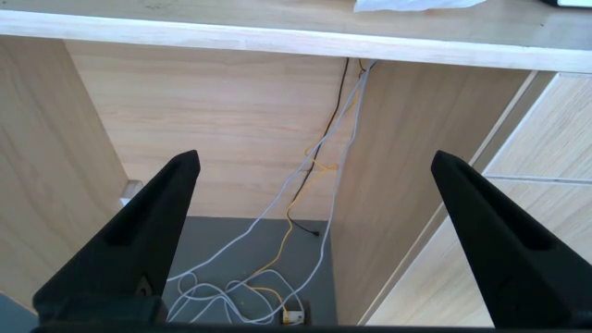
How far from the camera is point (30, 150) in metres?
0.649

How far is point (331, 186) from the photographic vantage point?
1064mm

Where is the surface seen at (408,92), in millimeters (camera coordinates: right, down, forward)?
(204, -144, 532)

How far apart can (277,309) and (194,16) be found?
3.194 ft

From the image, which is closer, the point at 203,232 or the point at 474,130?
the point at 474,130

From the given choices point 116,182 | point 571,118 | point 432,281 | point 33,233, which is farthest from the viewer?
point 116,182

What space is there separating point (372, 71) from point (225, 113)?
412mm

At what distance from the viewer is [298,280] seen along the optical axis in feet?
3.540

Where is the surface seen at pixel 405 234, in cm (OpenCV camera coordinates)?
(19.6, 10.3, 52.5)

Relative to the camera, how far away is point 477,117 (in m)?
0.349

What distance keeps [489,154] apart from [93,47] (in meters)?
0.856

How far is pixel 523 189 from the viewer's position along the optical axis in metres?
0.410

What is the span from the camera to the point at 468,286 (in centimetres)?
56.2

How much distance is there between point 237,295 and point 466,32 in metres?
1.020

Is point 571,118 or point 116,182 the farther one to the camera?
point 116,182

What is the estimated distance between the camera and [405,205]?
529 millimetres

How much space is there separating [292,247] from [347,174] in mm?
380

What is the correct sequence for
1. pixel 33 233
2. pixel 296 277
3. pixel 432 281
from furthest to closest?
1. pixel 296 277
2. pixel 33 233
3. pixel 432 281

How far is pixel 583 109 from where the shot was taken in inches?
11.93

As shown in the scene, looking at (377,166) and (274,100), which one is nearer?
(377,166)

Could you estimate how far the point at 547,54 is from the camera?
0.250m

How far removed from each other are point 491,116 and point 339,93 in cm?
50.5

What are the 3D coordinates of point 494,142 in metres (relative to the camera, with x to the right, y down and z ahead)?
(0.227, -0.036, 0.339)
